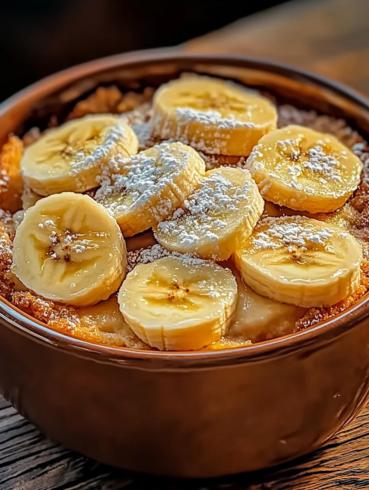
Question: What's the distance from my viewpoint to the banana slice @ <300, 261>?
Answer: 10.3 in.

